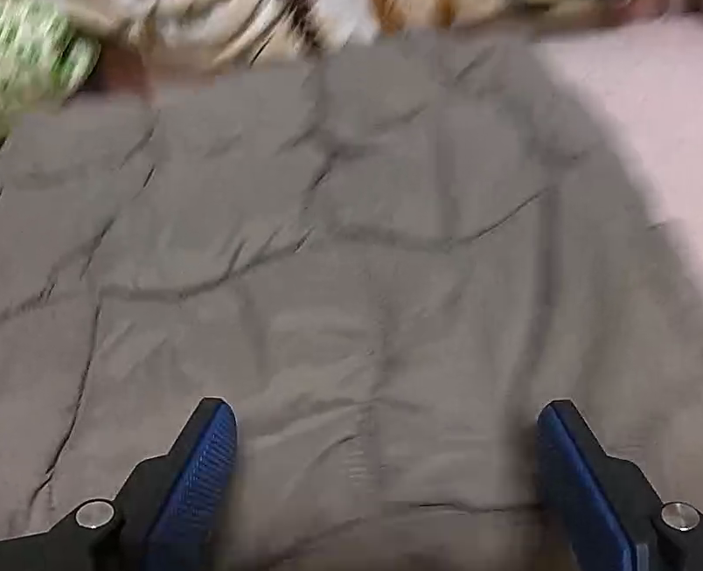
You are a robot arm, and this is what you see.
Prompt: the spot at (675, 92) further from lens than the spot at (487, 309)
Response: Yep

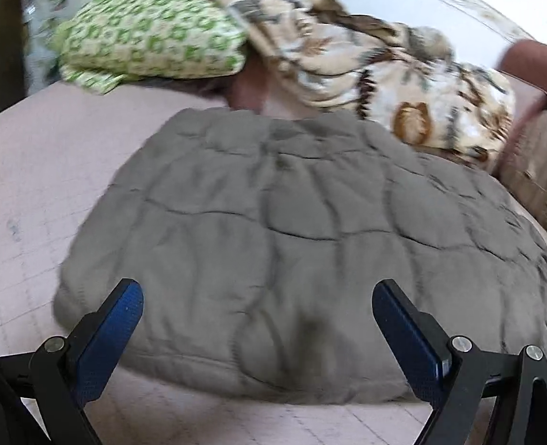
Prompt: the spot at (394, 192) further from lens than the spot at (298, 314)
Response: Yep

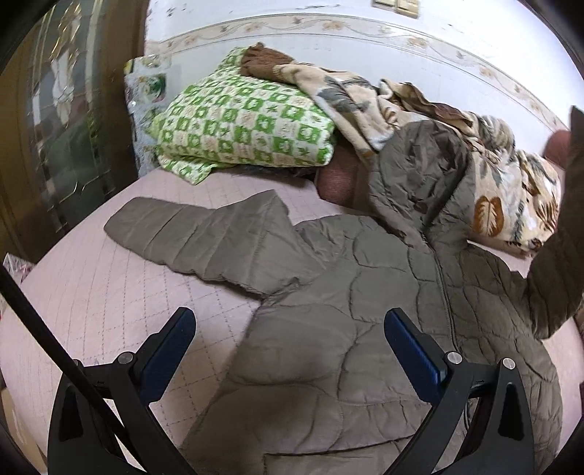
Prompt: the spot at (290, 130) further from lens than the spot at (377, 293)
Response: Yep

